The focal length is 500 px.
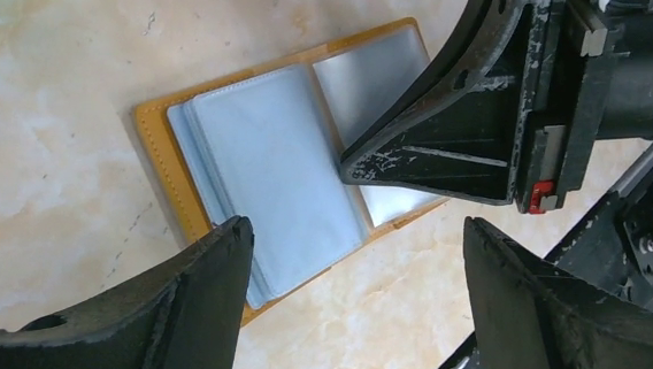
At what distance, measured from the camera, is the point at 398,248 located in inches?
10.84

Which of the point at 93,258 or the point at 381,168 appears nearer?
the point at 93,258

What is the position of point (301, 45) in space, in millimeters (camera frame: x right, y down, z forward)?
(-12, -70, 248)

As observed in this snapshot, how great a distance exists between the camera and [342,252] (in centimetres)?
24.1

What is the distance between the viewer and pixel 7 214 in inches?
7.30

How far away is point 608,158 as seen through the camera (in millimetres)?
384

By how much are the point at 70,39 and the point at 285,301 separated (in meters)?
0.145

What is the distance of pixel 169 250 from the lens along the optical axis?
214 millimetres

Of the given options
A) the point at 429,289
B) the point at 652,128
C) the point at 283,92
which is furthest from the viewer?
the point at 429,289

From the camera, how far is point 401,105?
221mm

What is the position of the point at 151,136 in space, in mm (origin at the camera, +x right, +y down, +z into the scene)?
(-72, -20, 208)

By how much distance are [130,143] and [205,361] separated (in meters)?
0.125

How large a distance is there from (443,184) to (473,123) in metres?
0.034

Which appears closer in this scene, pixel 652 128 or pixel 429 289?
pixel 652 128

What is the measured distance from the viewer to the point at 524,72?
0.573 ft

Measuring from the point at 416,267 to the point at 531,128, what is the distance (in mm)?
121

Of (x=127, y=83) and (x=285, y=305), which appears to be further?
(x=285, y=305)

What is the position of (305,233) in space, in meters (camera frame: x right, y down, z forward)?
(-0.009, 0.023, 0.232)

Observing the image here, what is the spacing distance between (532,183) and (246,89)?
129 mm

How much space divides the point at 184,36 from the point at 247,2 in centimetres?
3.6

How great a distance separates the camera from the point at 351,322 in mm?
259

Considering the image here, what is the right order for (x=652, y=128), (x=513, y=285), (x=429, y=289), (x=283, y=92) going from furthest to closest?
(x=429, y=289), (x=283, y=92), (x=652, y=128), (x=513, y=285)

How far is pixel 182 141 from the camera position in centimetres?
21.1
